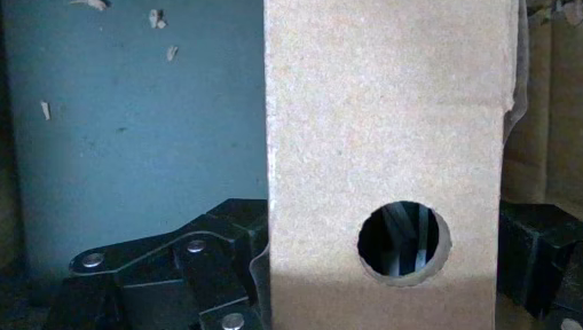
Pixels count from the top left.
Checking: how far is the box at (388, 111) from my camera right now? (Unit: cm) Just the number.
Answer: 11.3
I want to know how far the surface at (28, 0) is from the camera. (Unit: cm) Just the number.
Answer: 25.6
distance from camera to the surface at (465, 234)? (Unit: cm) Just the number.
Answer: 11.6
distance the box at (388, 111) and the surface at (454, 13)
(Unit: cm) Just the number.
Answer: 2.7
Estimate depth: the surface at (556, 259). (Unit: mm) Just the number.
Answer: 108
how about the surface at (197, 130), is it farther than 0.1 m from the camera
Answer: yep
